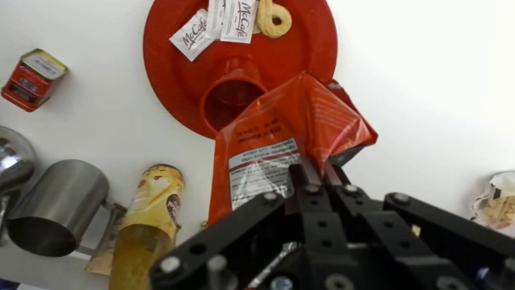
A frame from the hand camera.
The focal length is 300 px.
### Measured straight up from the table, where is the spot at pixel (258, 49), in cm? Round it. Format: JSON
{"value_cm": 0}

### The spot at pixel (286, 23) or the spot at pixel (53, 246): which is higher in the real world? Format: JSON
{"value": "spot at pixel (53, 246)"}

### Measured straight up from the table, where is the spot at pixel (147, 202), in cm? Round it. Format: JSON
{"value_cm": 9}

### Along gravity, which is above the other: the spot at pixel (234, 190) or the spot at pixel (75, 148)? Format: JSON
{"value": "spot at pixel (234, 190)"}

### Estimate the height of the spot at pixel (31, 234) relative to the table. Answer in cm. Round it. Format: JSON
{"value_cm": 12}

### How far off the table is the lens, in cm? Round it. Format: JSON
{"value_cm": 41}

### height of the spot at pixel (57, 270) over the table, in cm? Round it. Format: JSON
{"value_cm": 12}

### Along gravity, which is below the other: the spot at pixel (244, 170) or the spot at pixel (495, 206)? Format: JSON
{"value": "spot at pixel (495, 206)"}

